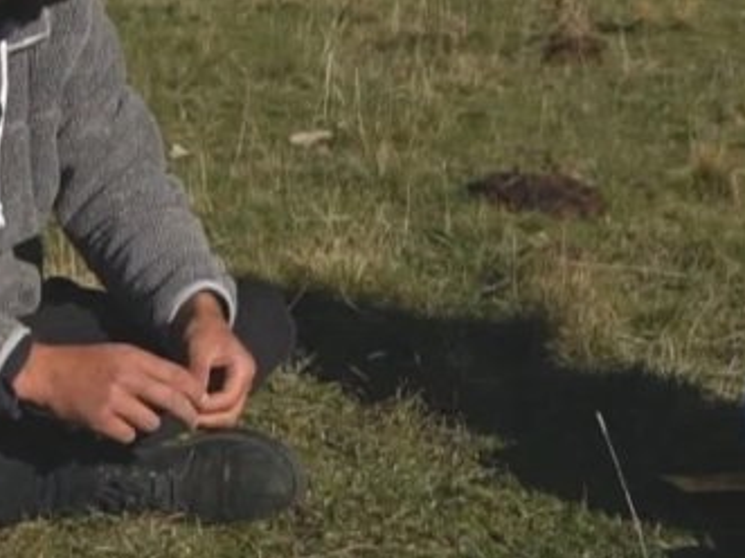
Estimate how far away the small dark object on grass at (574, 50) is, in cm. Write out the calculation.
Edge pixels: (542, 48), (606, 48)
Actual size ≈ 32.7 cm
Size in the image = 606 - 542 = 64 px
Focal length ≈ 1970 px
Distance = focal length · actual size / size in the image = 1970 · 32.7 / 64 = 1006.5 cm
